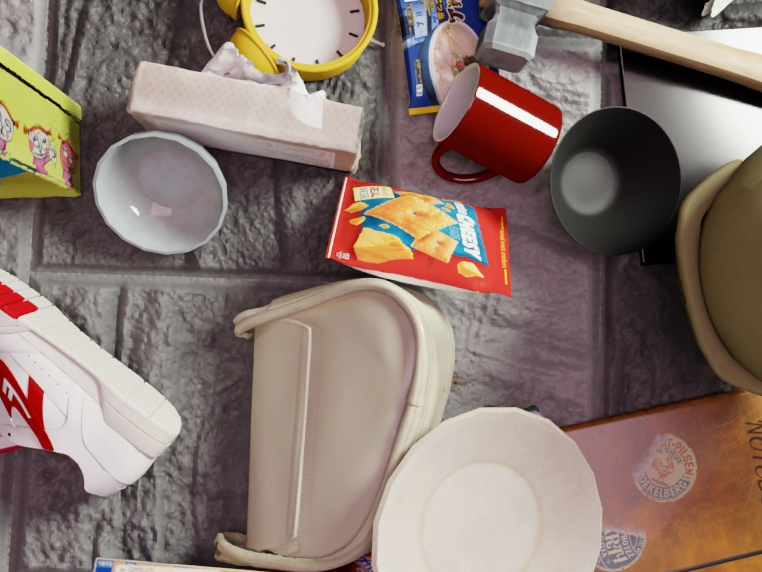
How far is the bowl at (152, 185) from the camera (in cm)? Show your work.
Endpoints: (93, 192), (227, 193)
Physical size ≈ 10.9 cm
Apparent size = √((227 − 93)² + (193 − 192)²) = 134 px
Focal length ≈ 920 px
Depth = focal length × physical size ÷ apparent size = 920 × 10.9 ÷ 134 = 74.8 cm
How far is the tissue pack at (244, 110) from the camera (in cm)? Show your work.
Endpoints: (131, 89), (361, 129)
Physical size ≈ 18.9 cm
Apparent size = √((361 − 131)² + (129 − 89)²) = 233 px
Depth = focal length × physical size ÷ apparent size = 920 × 18.9 ÷ 233 = 74.6 cm
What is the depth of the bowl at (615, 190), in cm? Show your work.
Endpoints: (615, 106), (615, 255)
Physical size ≈ 12.8 cm
Apparent size = 255 − 106 = 149 px
Depth = focal length × physical size ÷ apparent size = 920 × 12.8 ÷ 149 = 79.0 cm
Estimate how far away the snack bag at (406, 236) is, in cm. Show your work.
Endpoints: (332, 222), (509, 259)
Physical size ≈ 14.7 cm
Apparent size = √((509 − 332)² + (259 − 222)²) = 181 px
Depth = focal length × physical size ÷ apparent size = 920 × 14.7 ÷ 181 = 74.7 cm
